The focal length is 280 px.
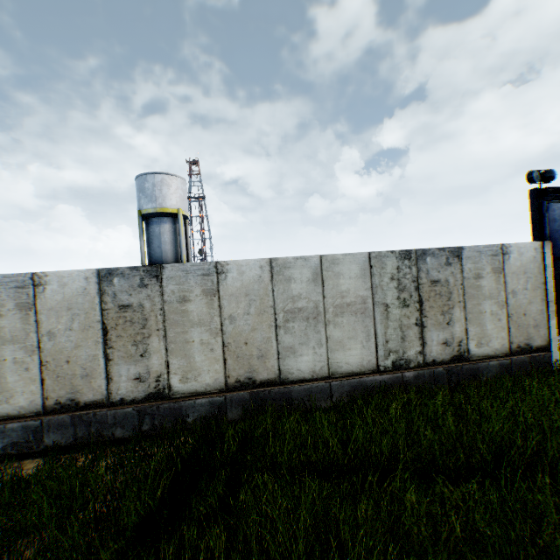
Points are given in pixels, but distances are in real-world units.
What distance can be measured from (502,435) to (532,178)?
469 inches

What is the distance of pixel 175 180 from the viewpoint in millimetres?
23438

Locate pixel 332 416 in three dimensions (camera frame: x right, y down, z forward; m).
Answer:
(1.05, 2.71, 5.58)

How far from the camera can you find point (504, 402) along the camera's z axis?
20.6ft

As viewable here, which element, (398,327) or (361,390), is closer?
(361,390)

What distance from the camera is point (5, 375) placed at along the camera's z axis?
18.6ft

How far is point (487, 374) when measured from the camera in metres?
7.20

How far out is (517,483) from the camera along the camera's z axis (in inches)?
141

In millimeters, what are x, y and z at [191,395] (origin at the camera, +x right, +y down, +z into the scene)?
(-1964, 2544, 6191)

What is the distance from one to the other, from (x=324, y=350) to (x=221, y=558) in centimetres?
428

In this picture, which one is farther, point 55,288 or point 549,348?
point 549,348

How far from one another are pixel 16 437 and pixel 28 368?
1.39 m

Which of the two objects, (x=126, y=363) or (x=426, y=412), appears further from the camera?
(x=126, y=363)

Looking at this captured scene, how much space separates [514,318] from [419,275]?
9.68ft

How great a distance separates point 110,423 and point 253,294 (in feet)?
13.2

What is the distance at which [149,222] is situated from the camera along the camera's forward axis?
23.3 metres

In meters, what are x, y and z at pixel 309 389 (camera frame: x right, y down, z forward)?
(0.68, 2.56, 6.53)

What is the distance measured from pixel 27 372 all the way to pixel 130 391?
2.05m

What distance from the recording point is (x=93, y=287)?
5.93m

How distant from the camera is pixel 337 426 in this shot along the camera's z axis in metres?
5.21

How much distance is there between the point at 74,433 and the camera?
5.82m
